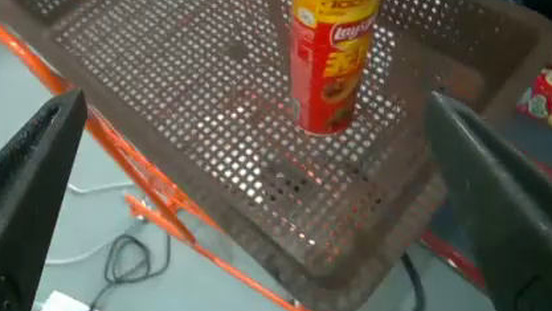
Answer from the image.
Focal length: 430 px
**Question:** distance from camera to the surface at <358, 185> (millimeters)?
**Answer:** 460 mm

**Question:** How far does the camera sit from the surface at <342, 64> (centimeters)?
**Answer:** 35.5 cm

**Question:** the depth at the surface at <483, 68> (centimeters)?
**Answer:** 47.7 cm

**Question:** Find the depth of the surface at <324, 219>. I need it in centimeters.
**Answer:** 45.0 cm

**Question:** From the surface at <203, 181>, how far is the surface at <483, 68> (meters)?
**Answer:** 0.318 m

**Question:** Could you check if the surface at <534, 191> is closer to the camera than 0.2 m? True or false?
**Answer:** true

